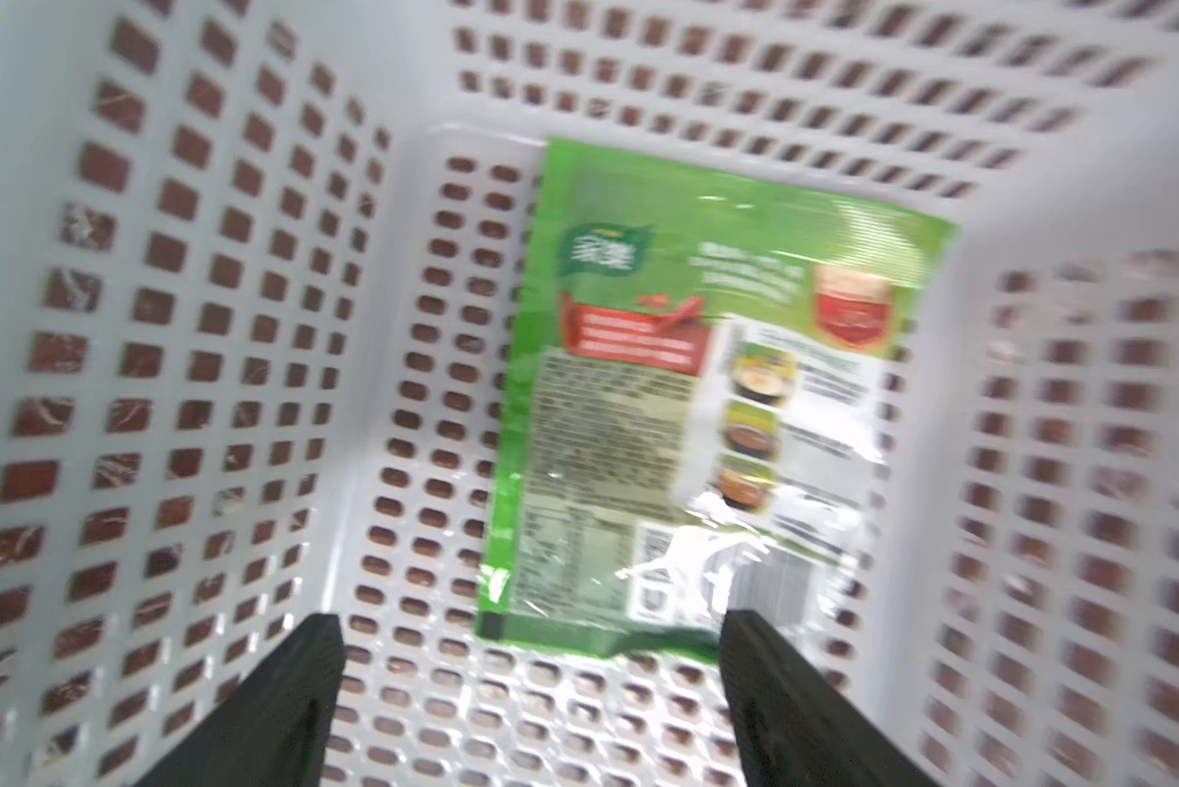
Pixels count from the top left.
[request] Jaw opening for the green packet? I need it in m.
[reply] About 0.116 m.
